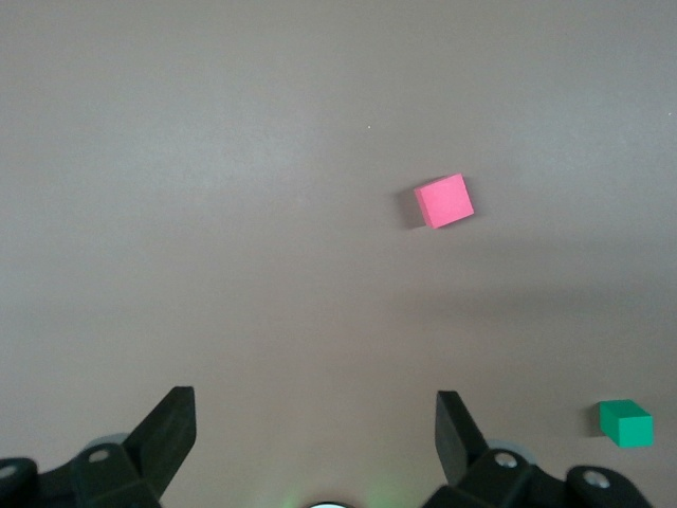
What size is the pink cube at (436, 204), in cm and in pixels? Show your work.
Physical span ≈ 6.6 cm
Opposite edges: (421, 210), (466, 193)
Span in the image = √((466 − 421)² + (210 − 193)²) = 48 px
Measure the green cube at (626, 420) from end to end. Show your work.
Physical span ≈ 7.0 cm
Opposite edges: (626, 400), (626, 447)
Span in the image = 447 − 400 = 47 px
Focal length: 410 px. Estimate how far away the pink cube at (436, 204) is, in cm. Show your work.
Distance from the camera = focal length × physical span ÷ span in the image = 410 × 6.6 ÷ 48 = 56.4 cm
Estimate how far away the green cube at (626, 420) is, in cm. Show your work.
Distance from the camera = focal length × physical span ÷ span in the image = 410 × 7.0 ÷ 47 = 61.1 cm
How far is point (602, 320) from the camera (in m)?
0.641
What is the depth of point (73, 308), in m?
0.676
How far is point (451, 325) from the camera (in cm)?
65.3
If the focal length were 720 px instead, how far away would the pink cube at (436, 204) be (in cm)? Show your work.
Distance from the camera = focal length × physical span ÷ span in the image = 720 × 6.6 ÷ 48 = 99.0 cm
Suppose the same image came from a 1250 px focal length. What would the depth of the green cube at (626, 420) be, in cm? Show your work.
Distance from the camera = focal length × physical span ÷ span in the image = 1250 × 7.0 ÷ 47 = 186.2 cm
